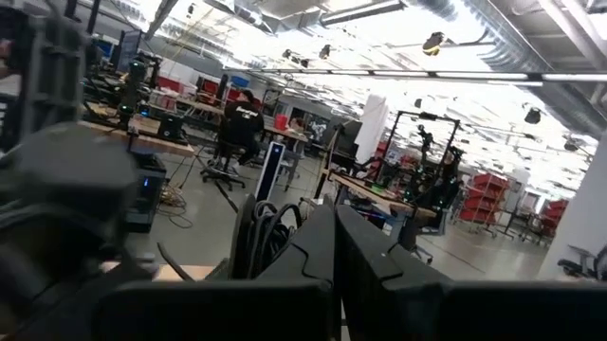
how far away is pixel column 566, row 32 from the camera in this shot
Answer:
Approximately 3036mm.
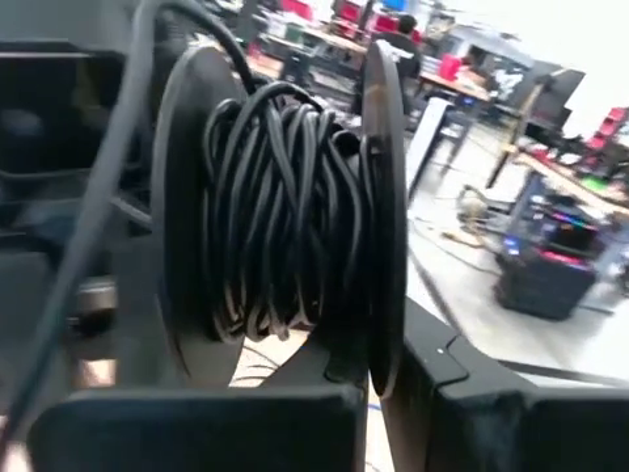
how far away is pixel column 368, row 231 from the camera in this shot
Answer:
Approximately 94mm.
